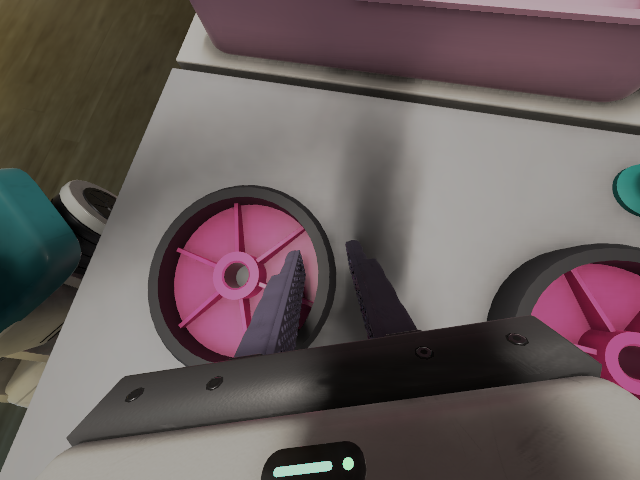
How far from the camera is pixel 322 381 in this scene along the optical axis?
0.06m

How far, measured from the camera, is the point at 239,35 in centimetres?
27.0

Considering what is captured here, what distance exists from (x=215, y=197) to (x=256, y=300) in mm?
105

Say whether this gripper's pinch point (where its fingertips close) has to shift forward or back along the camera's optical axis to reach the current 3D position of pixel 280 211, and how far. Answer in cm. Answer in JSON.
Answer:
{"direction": "forward", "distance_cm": 4.0}

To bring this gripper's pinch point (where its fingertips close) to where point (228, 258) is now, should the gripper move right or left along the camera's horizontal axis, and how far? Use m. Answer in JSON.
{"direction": "left", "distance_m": 0.086}

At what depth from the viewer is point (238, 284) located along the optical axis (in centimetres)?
24.3

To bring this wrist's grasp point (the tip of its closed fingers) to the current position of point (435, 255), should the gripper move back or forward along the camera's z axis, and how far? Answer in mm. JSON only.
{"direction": "forward", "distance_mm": 22}

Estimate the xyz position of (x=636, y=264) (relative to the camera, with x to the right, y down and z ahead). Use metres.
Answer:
(0.245, 0.019, 0.191)

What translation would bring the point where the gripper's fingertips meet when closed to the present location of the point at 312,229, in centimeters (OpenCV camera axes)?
(-1.1, -2.5, 1.0)

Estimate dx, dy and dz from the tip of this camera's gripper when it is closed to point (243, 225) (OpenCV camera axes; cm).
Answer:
(-8.2, -3.0, 4.1)

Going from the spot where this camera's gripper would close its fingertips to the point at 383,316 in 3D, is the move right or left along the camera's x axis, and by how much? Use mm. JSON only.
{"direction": "right", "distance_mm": 21}

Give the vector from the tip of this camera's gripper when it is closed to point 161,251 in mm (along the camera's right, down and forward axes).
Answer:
(-151, -5, 20)

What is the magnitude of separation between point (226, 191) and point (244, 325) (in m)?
0.12

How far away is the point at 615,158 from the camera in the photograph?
0.23 meters

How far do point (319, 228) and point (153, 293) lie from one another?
6.28 inches

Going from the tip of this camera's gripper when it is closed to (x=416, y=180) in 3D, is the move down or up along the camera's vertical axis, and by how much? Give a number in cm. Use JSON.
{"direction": "up", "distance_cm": 7.5}

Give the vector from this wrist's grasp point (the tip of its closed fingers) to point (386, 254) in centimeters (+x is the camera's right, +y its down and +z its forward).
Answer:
(5.9, -0.2, 2.7)

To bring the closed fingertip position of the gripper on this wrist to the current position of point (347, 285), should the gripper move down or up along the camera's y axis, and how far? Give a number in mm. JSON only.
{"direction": "down", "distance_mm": 27}

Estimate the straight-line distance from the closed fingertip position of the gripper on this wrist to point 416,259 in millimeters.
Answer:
89

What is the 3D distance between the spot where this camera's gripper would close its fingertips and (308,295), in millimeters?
44
